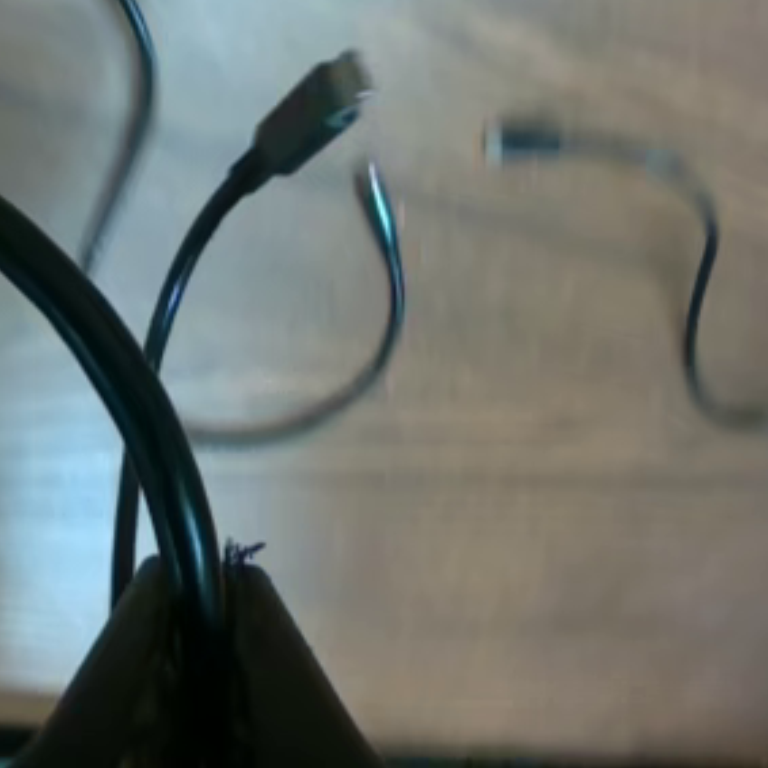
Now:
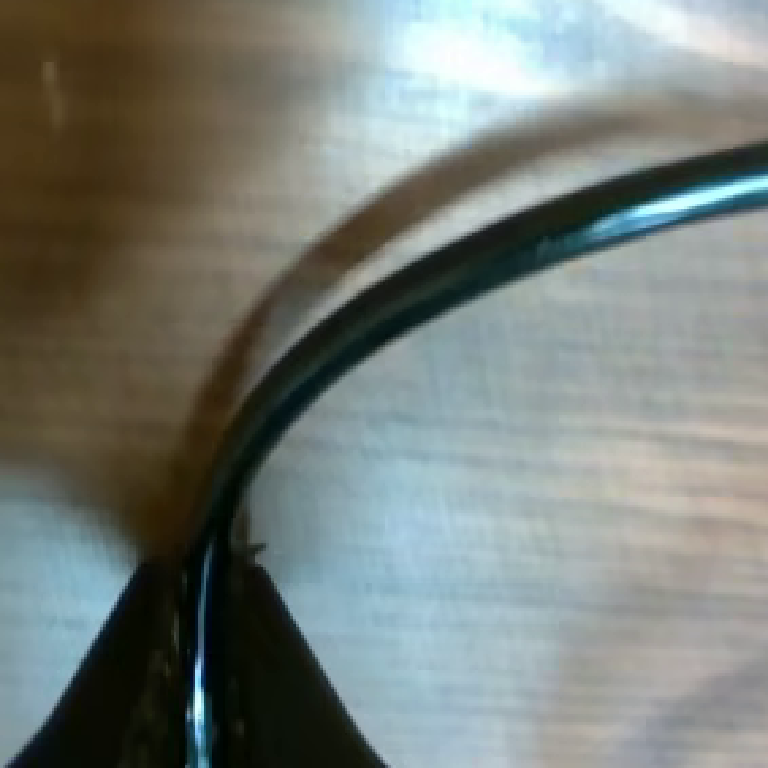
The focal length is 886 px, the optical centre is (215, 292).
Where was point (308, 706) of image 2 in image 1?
on the gripper
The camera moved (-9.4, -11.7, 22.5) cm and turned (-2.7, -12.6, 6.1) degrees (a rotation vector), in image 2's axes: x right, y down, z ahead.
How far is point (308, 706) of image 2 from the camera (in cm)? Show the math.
Same point in image 1: it moves with the camera, so can't triangulate
Estimated depth ≈ 6.2 cm
